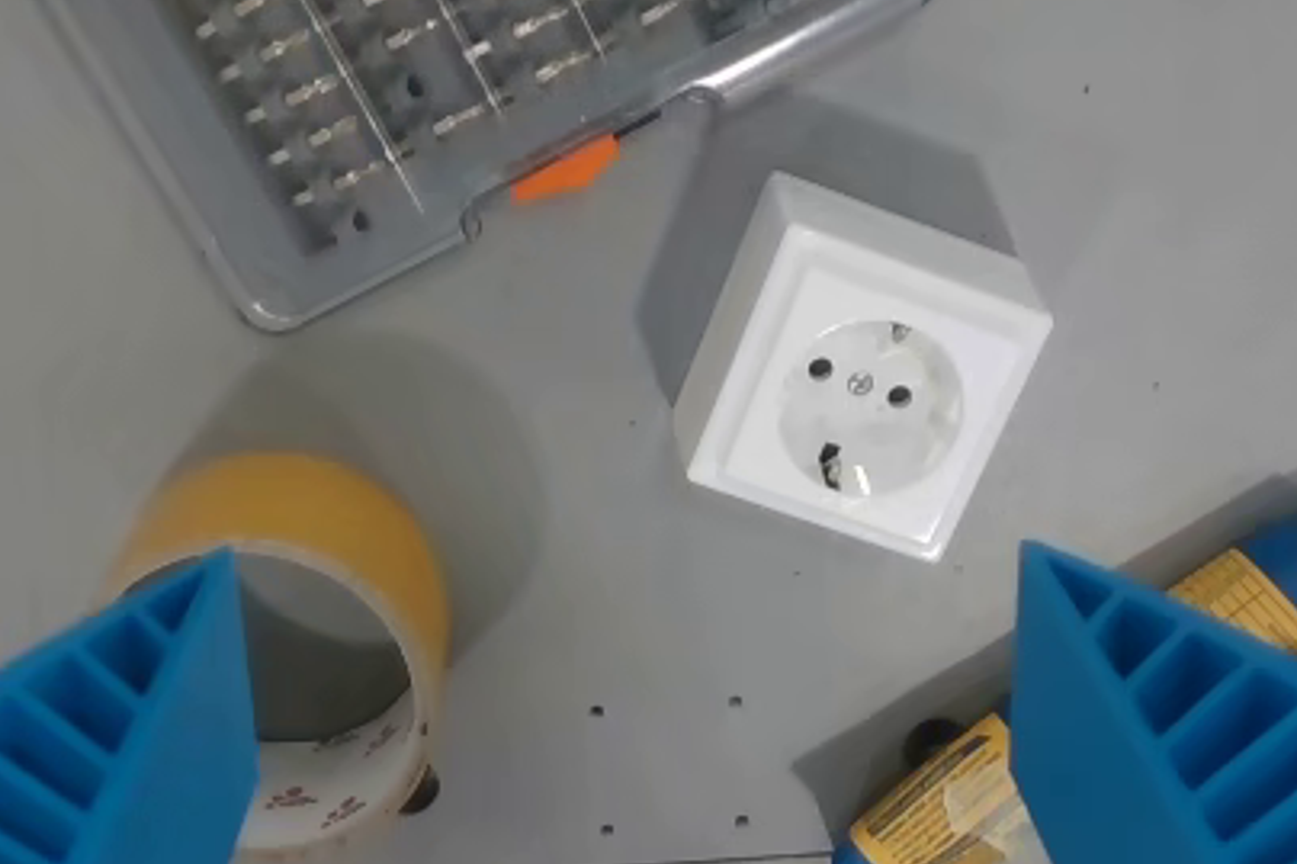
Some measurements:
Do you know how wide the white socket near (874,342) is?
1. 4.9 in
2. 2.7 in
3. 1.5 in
2
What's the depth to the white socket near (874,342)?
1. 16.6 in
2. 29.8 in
1
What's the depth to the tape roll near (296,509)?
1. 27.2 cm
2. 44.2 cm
2
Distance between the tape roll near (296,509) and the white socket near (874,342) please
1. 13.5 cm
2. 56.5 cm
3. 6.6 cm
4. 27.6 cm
1
